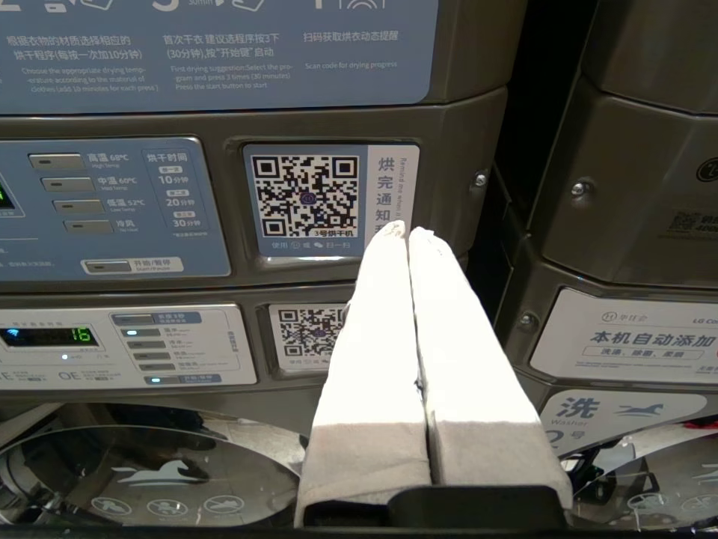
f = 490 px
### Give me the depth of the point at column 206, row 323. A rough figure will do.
15 inches

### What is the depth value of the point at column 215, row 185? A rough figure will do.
11 inches

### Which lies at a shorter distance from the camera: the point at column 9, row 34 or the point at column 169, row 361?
the point at column 9, row 34

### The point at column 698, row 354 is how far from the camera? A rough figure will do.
16 inches

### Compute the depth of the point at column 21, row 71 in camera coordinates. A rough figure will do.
9 inches

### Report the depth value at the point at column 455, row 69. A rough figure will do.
10 inches

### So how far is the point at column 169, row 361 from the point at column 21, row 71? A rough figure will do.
9 inches

